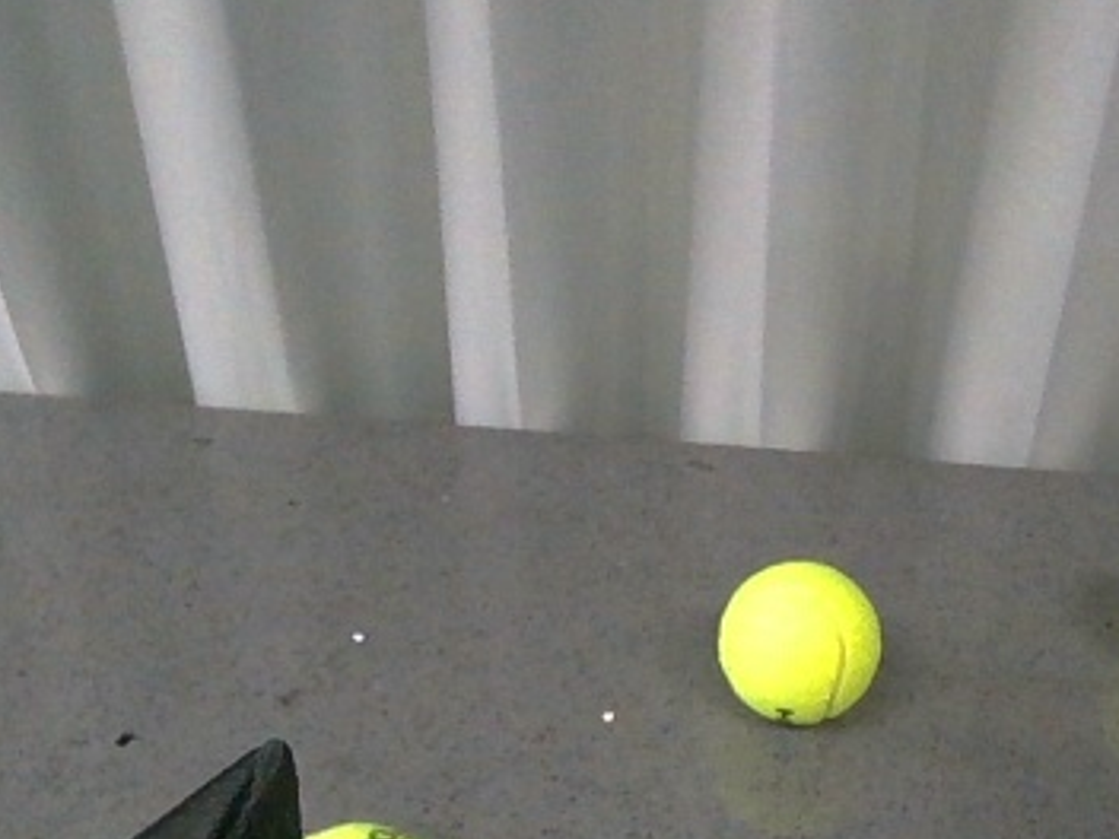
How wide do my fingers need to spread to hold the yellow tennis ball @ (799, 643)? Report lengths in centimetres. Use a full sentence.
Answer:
The true width of the yellow tennis ball @ (799, 643) is 6.5 cm.
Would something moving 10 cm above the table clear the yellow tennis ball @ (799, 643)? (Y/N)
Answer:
Y
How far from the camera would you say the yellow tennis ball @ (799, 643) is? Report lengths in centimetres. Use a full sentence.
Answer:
From the lens, the yellow tennis ball @ (799, 643) is about 50.6 cm away.
